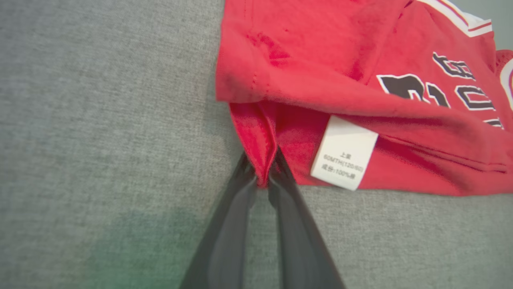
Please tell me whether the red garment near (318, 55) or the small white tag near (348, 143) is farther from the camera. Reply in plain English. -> As for the red garment near (318, 55) and the small white tag near (348, 143), the farther away is the red garment.
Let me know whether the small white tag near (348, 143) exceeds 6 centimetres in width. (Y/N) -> N
